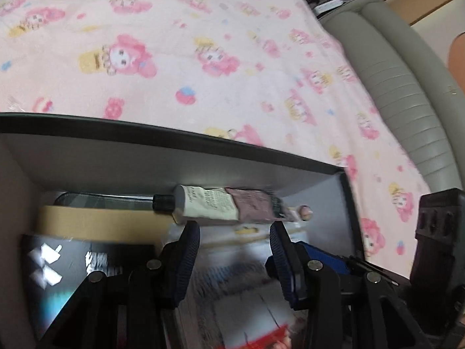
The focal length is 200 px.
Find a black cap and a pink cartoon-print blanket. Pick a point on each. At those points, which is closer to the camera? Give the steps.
Black cap: at (162, 203), depth ≈ 14.6 cm
Pink cartoon-print blanket: at (178, 44), depth ≈ 25.8 cm
Compare the depths: 14.6 < 25.8
Closer: black cap
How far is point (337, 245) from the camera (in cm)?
19.9
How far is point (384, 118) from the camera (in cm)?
62.4
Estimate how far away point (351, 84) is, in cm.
49.9
